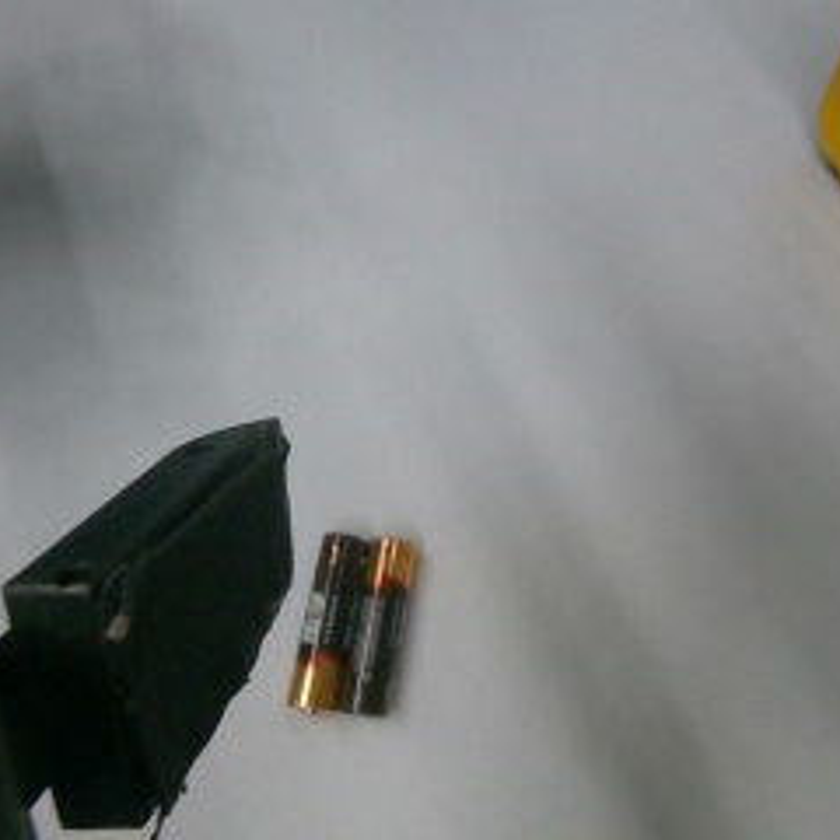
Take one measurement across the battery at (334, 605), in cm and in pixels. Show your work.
Actual span ≈ 4.8 cm
Edge pixels: (314, 713), (348, 538)
Apparent span = sqrt((348 - 314)^2 + (713 - 538)^2) = 178 px
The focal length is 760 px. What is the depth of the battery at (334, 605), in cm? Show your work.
Depth = focal length * actual span / apparent span = 760 * 4.8 / 178 = 20.5 cm
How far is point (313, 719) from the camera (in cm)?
21.5
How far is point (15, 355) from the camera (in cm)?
26.3
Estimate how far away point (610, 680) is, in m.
0.222
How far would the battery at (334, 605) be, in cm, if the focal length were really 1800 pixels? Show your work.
Depth = focal length * actual span / apparent span = 1800 * 4.8 / 178 = 48.5 cm
